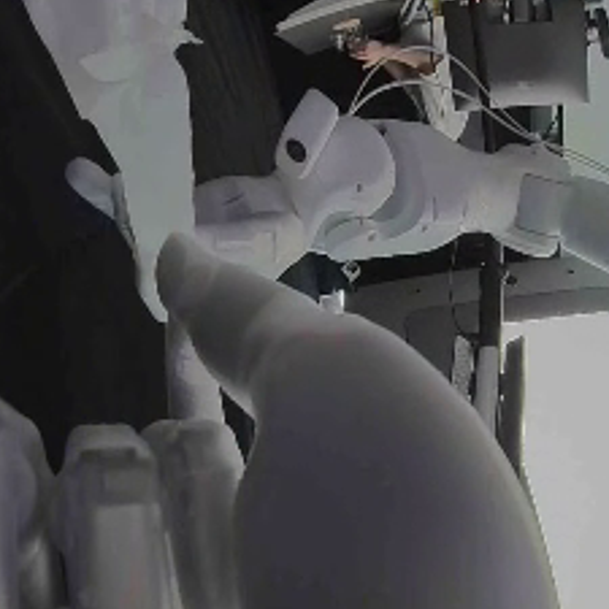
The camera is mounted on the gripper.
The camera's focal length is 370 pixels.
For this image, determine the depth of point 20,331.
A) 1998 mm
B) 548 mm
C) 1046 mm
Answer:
B
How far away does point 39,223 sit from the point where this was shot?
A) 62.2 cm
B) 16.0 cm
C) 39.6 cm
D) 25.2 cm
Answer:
A
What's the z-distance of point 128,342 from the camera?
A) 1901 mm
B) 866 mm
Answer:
B
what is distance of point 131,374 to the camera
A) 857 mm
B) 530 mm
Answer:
A
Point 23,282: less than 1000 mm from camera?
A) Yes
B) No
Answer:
A
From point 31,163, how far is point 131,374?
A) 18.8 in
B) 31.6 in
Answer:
A
